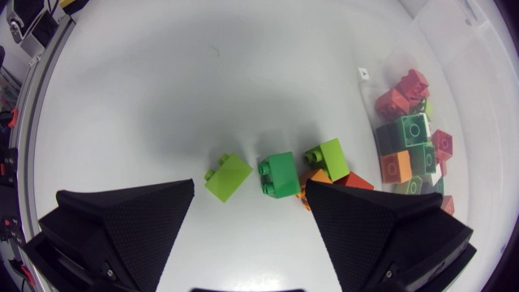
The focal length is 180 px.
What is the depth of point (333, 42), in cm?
20.9
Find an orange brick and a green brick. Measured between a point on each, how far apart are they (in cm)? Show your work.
Orange brick: at (395, 162), depth ~ 14.3 cm
Green brick: at (276, 167), depth ~ 12.9 cm
Gap in the image plane ~ 12.6 cm
Depth gap = 14.3 - 12.9 = 1.4 cm
Distance = sqrt(gap in the image plane**2 + depth gap**2) = sqrt(12.6**2 + 1.4**2) = 12.7 cm
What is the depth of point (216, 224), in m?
0.143
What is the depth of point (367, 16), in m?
0.247
